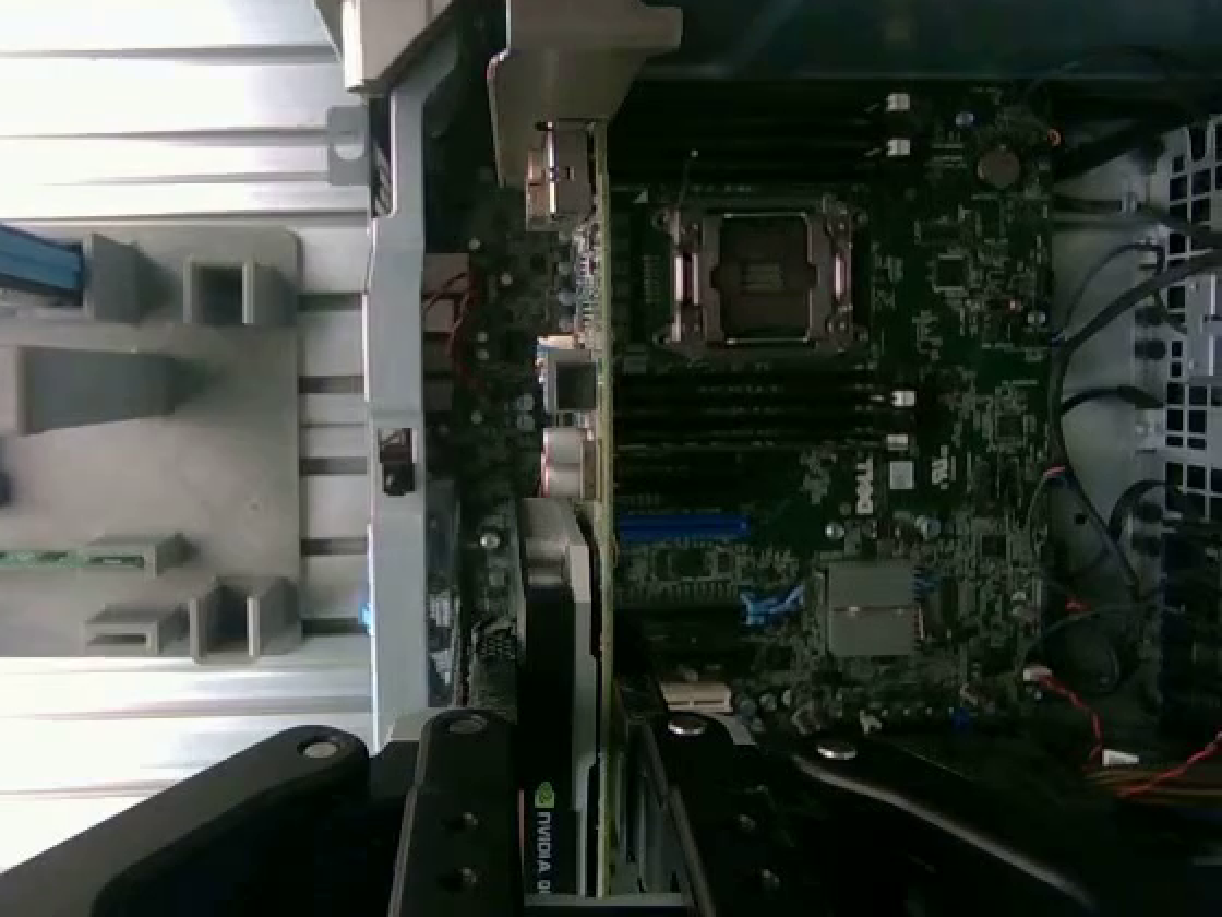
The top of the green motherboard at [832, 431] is 2.5 centimeters above the tabletop.
